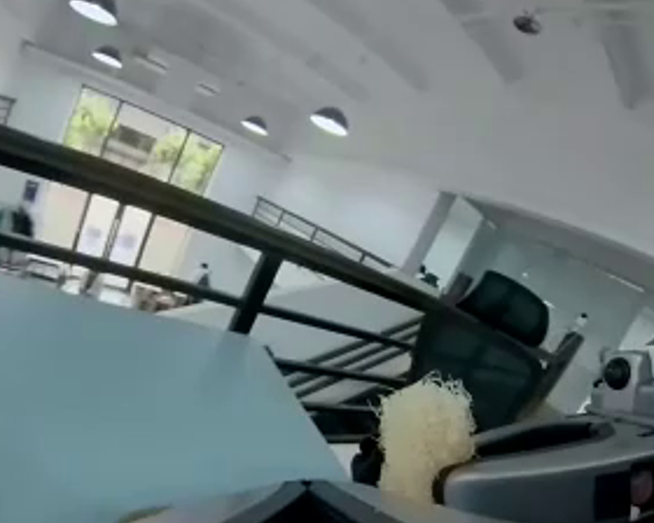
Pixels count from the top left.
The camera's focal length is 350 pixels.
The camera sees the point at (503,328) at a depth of 1.21 m.
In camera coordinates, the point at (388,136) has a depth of 5.58 m.
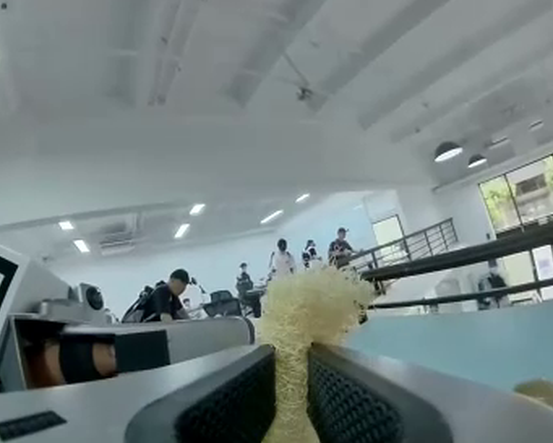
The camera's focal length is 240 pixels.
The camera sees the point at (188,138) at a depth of 3.03 m.
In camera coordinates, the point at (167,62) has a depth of 2.17 m.
